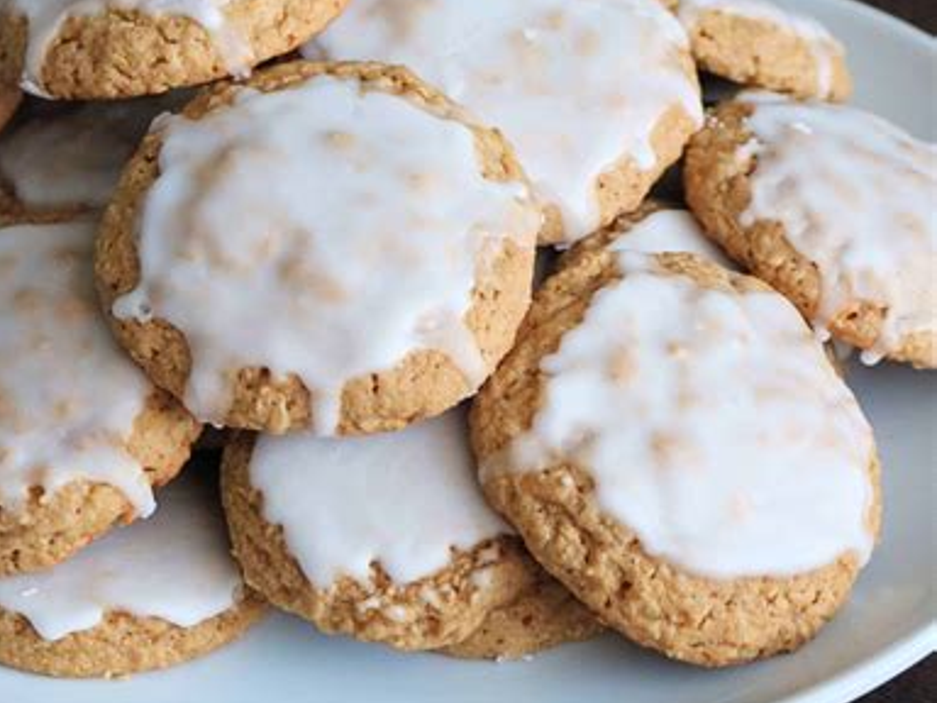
(1) Please tell me the depth of the round cookie at (318, 250) as seen from the camera.
Solution: The round cookie at (318, 250) sits about 573 mm away.
(2) Please tell me the depth of the spot at (711, 545) as seen from the camera.
Solution: The spot at (711, 545) sits about 565 mm away.
(3) Please tell me the depth of the spot at (774, 403) as seen from the camera.
Solution: The spot at (774, 403) sits about 579 mm away.
(4) Please tell me the depth of the spot at (306, 440) as seen from the camera.
Solution: The spot at (306, 440) sits about 579 mm away.
(5) Please tell me the depth of the spot at (745, 342) as seen from the camera.
Solution: The spot at (745, 342) sits about 586 mm away.
